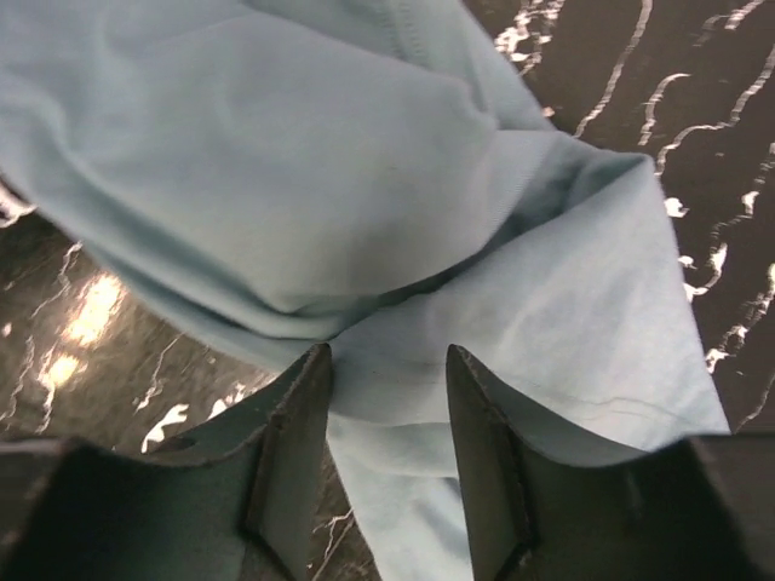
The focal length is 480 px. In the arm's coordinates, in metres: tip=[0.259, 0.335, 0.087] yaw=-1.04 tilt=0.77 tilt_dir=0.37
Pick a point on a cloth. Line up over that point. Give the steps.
Cloth: pixel (297, 174)
Where the gripper would land: (384, 353)
Offset right in the picture ≈ -0.026 m
Offset up in the picture ≈ 0.056 m
Picture right, in the arm's axes = (cos(yaw), sin(yaw)) = (cos(-1.04), sin(-1.04)) = (0.506, -0.862)
Picture up, in the arm's axes = (-sin(yaw), cos(yaw)) = (0.862, 0.506)
Move = offset right * picture right + offset up * picture up = -0.026 * (0.506, -0.862) + 0.056 * (0.862, 0.506) = (0.035, 0.051) m
Target = tip + move = (0.259, 0.335) + (0.035, 0.051) = (0.294, 0.386) m
Distance to move = sqrt(0.035^2 + 0.051^2) = 0.062 m
Already lined up (within 0.02 m)? 0.062 >= 0.02, so no
